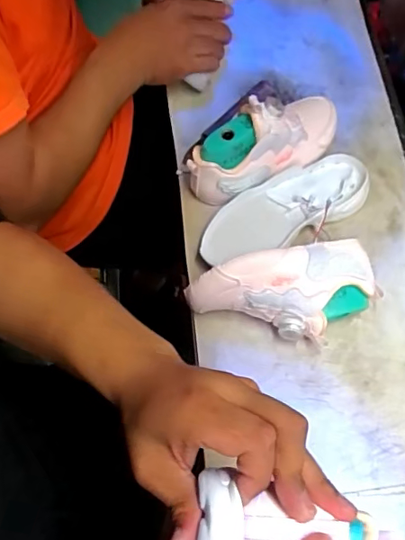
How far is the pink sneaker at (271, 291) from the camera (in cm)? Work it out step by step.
Edges: (189, 306), (374, 278)
True size across the line of sight ≈ 18.7 cm
Size in the image = sqrt((374 - 189)^2 + (306 - 278)^2) = 187 px
Focal length ≈ 510 px
Distance = focal length * true size / size in the image = 510 * 18.7 / 187 = 51.0 cm
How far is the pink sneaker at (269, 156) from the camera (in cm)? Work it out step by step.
Edges: (186, 177), (335, 107)
True size across the line of sight ≈ 18.8 cm
Size in the image = sqrt((335 - 186)^2 + (177 - 107)^2) = 165 px
Distance = focal length * true size / size in the image = 510 * 18.8 / 165 = 58.1 cm
